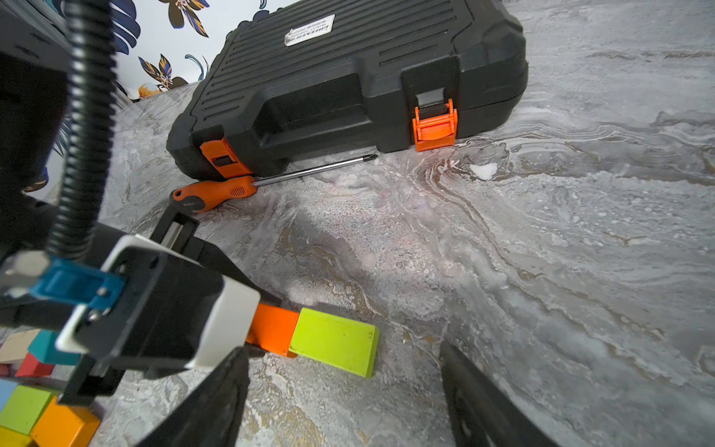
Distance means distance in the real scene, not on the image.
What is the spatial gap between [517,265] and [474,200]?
2.29 inches

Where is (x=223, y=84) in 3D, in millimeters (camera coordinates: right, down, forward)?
(-152, -154, 309)

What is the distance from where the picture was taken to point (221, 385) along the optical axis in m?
0.08

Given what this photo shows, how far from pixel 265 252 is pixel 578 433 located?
24.7 centimetres

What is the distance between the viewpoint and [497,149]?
231mm

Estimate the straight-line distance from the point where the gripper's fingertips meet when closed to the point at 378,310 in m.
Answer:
0.10

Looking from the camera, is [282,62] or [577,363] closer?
[577,363]

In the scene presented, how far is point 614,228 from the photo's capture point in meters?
0.17

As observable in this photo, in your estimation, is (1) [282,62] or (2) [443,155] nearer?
(2) [443,155]

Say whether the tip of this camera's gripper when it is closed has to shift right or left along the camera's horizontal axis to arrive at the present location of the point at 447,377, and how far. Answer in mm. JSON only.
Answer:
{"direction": "right", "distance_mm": 38}

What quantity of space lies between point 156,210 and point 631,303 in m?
0.49

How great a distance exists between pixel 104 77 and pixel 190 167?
25.4 centimetres

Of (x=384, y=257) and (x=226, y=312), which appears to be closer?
(x=226, y=312)

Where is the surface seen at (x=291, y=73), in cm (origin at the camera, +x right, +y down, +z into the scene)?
(-5.9, -14.4, 26.6)

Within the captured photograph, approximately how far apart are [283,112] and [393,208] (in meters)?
0.16

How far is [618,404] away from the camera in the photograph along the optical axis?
0.13 m

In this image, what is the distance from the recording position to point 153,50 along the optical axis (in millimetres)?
604

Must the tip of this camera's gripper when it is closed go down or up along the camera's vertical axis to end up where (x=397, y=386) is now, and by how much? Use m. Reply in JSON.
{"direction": "down", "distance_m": 0.051}

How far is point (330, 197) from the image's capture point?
10.43 inches

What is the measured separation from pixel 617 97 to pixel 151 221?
538 millimetres

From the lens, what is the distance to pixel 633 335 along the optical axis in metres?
0.14

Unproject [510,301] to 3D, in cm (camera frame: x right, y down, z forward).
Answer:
(10.9, 5.2, 16.6)

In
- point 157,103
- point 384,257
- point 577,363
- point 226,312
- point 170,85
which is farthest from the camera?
point 170,85

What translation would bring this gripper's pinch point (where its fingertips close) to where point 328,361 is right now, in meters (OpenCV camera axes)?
(-0.013, 0.039, 0.073)

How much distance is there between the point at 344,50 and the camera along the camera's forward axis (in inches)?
9.95

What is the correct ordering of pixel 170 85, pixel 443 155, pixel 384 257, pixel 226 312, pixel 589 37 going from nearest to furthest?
1. pixel 226 312
2. pixel 384 257
3. pixel 443 155
4. pixel 589 37
5. pixel 170 85

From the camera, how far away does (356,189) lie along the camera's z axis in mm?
259
